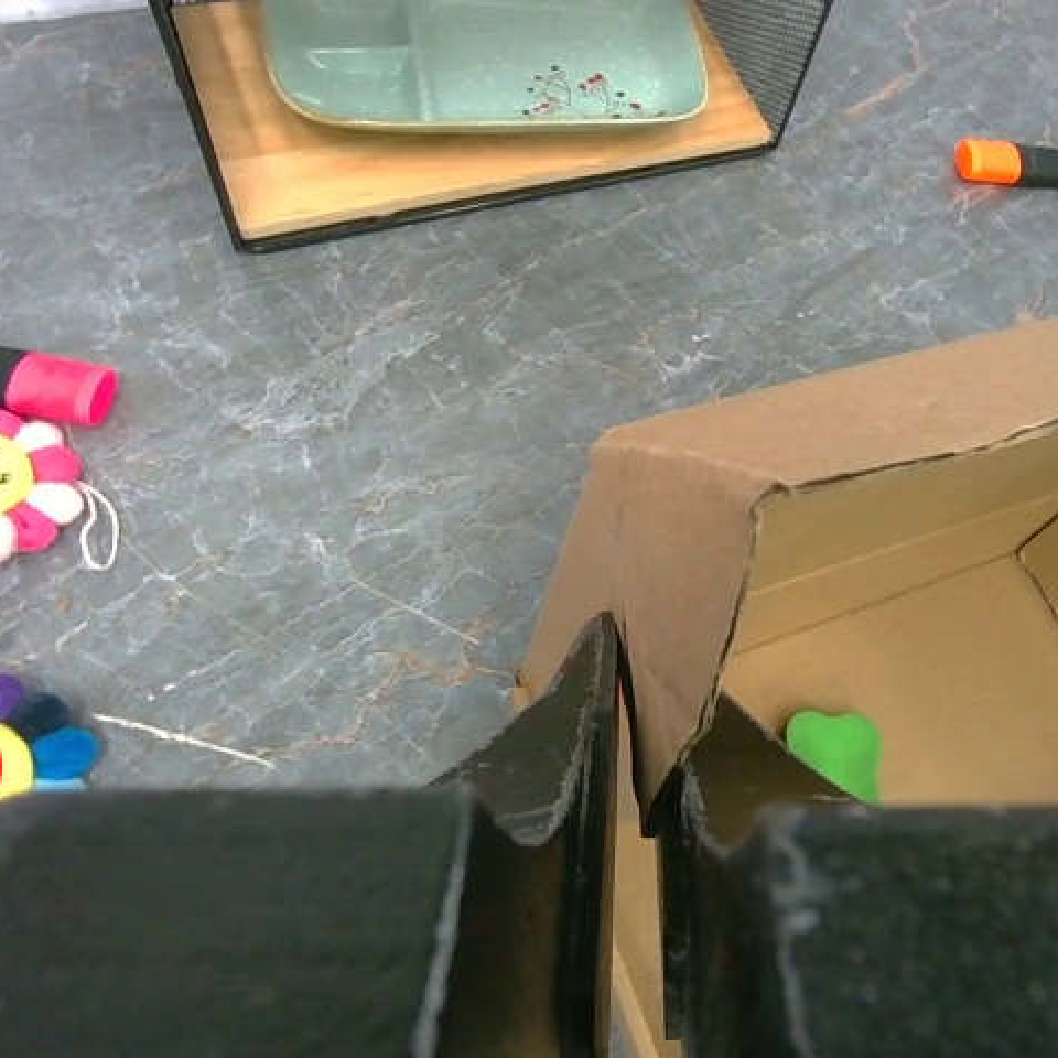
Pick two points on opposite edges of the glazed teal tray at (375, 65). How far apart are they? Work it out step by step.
True size ≈ 21.6 cm
Opposite edges: (270, 66), (704, 66)
Size in pixels = 704 − 270 = 434 px
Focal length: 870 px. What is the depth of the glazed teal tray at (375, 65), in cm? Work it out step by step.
Distance = focal length × true size / size in pixels = 870 × 21.6 / 434 = 43.3 cm
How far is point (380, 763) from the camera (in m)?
0.33
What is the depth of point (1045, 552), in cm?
39.0
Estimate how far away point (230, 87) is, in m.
0.43
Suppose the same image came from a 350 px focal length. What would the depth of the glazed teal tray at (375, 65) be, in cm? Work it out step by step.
Distance = focal length × true size / size in pixels = 350 × 21.6 / 434 = 17.4 cm
